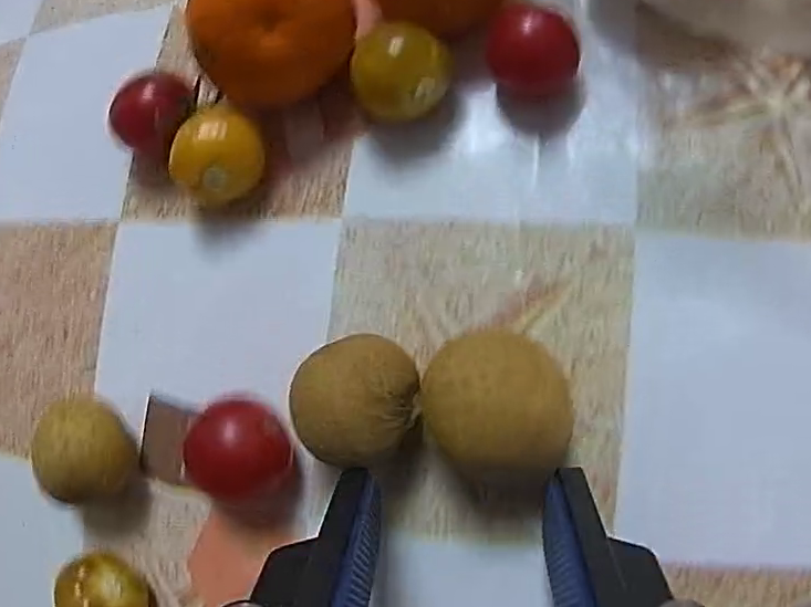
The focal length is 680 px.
will need to grip the tan fruit at 354,391, how wide is it
=> Around 26 millimeters.
How far is the tan fruit at 354,391 from me, looking through this camera?
=> Around 121 millimeters.
How far off is the tan fruit at 354,391 from the small yellow tomato at 219,152?
=> Around 62 millimeters.
Depth of the small yellow tomato at 219,152 from the viewer?
=> Around 138 millimeters.
Need depth of the red cherry tomato at 238,451 from the camera.
=> Around 125 millimeters.
